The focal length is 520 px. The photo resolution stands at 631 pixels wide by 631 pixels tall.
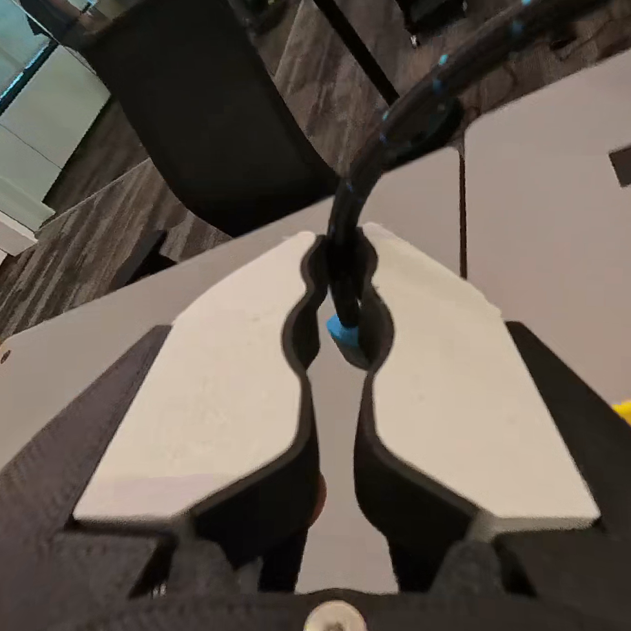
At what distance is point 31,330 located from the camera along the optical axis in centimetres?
123.6

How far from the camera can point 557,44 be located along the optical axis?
1.619 metres

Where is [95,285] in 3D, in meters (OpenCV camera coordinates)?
(-1.294, -0.209, 3.139)

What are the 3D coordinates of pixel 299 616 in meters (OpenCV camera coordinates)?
(-0.001, 0.029, 0.053)

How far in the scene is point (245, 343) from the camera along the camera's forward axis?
9.0 cm

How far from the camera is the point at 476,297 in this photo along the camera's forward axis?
99 millimetres

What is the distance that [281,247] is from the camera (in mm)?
116

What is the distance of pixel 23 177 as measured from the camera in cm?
489.6

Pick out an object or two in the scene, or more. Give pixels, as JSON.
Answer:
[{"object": "black braided HDMI cable", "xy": [511, 24]}]

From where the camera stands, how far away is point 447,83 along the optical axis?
8.3 cm

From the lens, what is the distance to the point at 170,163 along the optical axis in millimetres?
1117
